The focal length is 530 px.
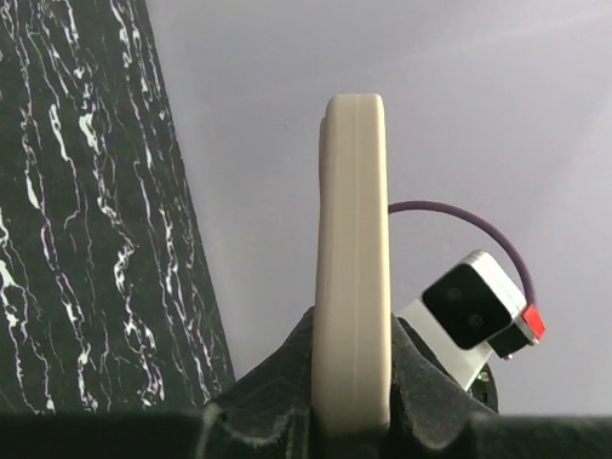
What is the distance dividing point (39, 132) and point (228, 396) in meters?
0.456

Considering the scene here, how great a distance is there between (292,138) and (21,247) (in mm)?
459

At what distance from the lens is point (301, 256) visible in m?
0.800

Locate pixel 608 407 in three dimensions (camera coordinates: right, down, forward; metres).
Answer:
(0.446, 0.262, 0.714)

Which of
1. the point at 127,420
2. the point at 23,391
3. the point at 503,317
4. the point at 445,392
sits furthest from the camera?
the point at 23,391

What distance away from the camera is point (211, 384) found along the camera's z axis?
68.7 centimetres

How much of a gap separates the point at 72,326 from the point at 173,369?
0.579 feet

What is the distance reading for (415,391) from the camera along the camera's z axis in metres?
0.084

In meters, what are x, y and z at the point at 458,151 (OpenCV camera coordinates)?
(0.227, -0.114, 0.762)

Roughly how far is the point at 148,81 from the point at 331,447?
0.724m

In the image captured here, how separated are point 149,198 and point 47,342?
26.7 cm

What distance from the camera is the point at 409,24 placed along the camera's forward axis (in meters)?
0.779

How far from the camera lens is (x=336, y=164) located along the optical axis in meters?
0.102

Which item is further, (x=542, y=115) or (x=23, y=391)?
(x=542, y=115)

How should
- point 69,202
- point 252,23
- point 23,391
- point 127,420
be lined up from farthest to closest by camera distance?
point 252,23
point 69,202
point 23,391
point 127,420

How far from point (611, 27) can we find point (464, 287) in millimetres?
674

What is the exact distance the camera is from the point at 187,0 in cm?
83.5

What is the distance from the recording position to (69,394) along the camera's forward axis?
1.385 ft

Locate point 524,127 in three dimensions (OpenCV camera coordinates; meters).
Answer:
(0.320, -0.149, 0.746)

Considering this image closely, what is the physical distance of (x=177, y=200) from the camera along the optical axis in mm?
732

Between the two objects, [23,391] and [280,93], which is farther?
[280,93]

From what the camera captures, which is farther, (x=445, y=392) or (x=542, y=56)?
(x=542, y=56)

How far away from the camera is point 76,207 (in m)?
0.500
